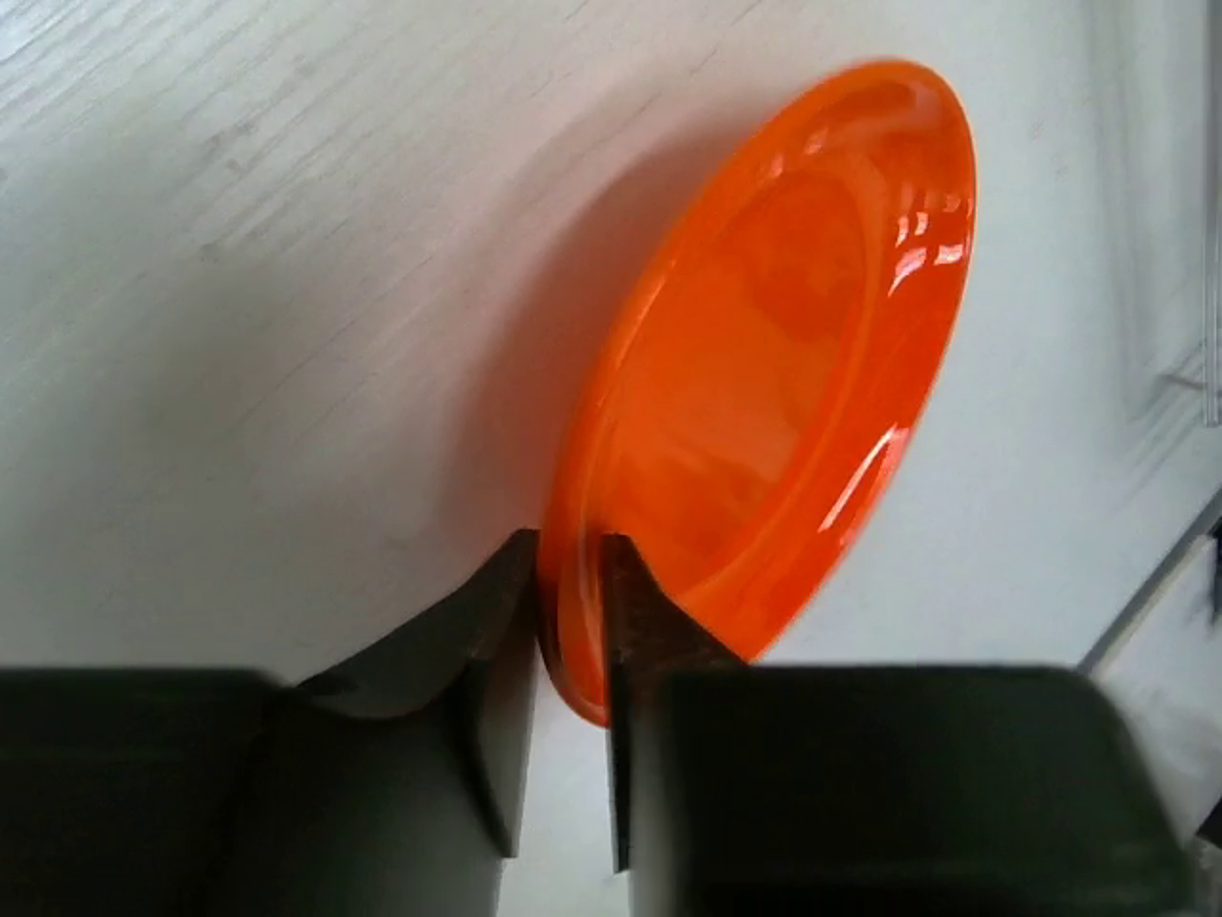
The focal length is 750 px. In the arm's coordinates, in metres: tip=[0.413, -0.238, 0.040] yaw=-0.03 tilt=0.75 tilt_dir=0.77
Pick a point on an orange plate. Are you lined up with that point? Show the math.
Orange plate: pixel (766, 371)
Spot straight below the gripper: (569, 550)
Error right in the image ≈ 0.070 m
Error up in the image ≈ 0.023 m
Image right, in the arm's axes = (cos(yaw), sin(yaw)) = (cos(-0.03), sin(-0.03)) = (1.000, -0.030)
Image up, in the arm's axes = (-sin(yaw), cos(yaw)) = (0.030, 1.000)
Move = error right * image right + error up * image up = 0.070 * (1.000, -0.030) + 0.023 * (0.030, 1.000) = (0.071, 0.021) m
New position = tip + move = (0.413, -0.238) + (0.071, 0.021) = (0.484, -0.217) m
Length of the move = sqrt(0.071^2 + 0.021^2) = 0.074 m
Lined up (within 0.02 m)? 0.074 >= 0.02, so no
